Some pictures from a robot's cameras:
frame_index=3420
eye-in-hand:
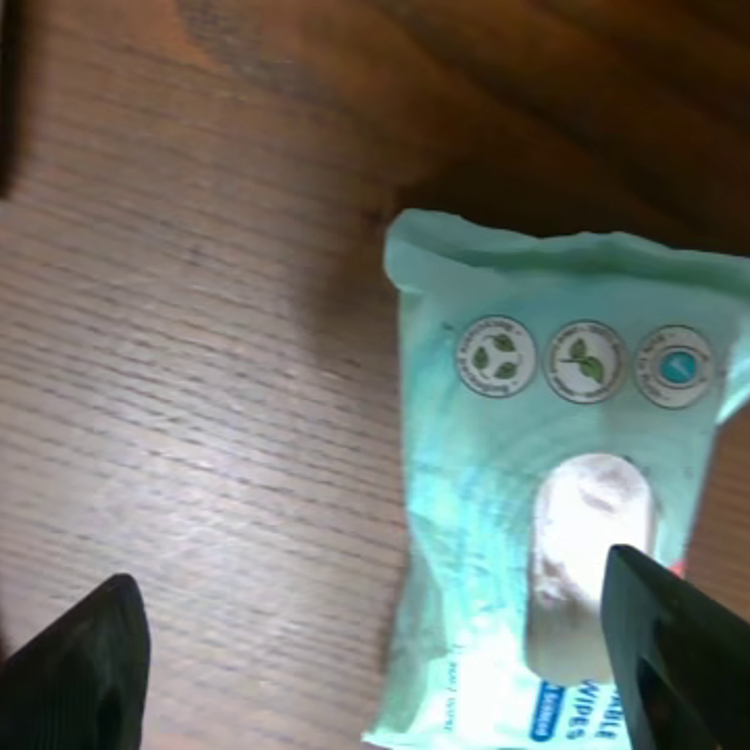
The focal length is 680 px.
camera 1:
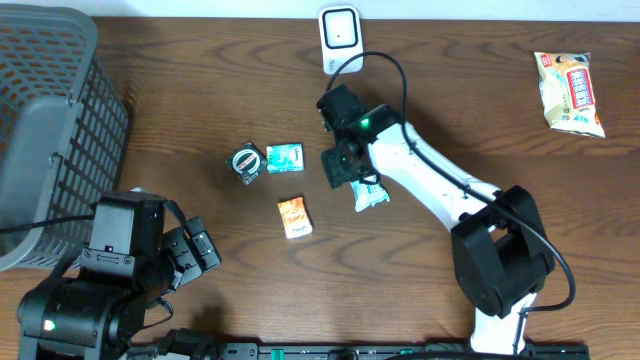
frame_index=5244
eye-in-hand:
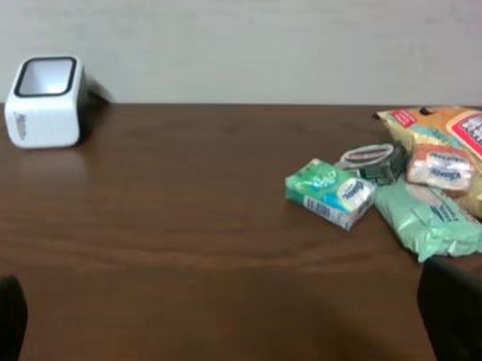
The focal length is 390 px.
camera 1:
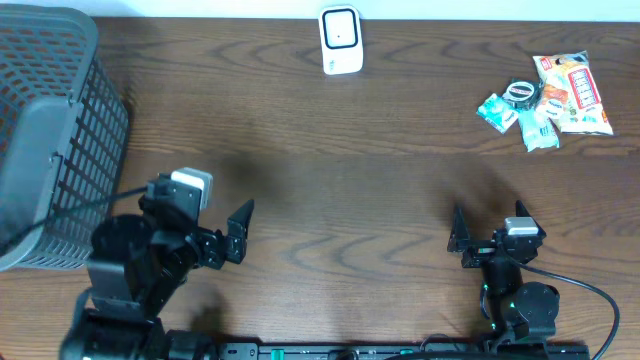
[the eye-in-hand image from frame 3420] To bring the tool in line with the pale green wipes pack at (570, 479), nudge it right.
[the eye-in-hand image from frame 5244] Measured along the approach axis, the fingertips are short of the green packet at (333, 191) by 9.9 in.
